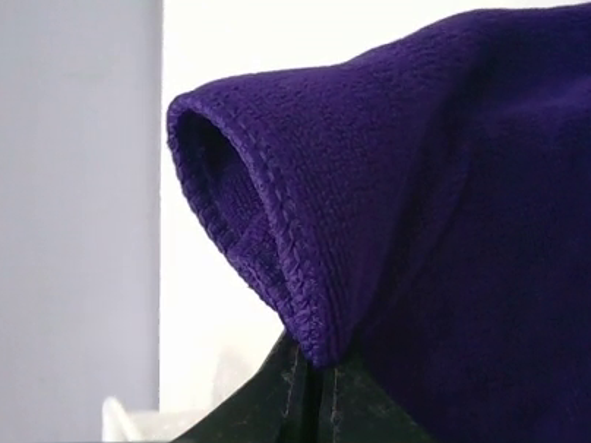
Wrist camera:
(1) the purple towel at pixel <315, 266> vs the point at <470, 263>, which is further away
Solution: the point at <470, 263>
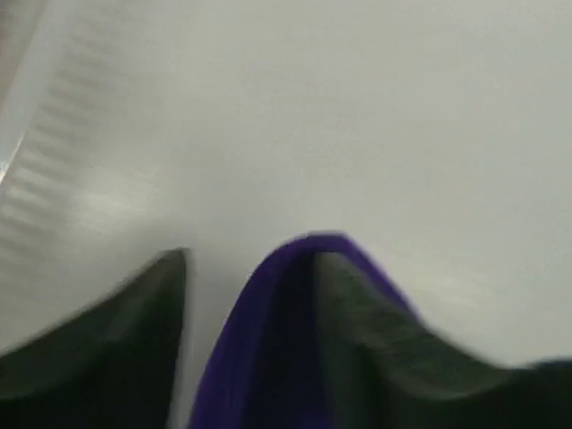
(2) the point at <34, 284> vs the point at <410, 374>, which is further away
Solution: the point at <34, 284>
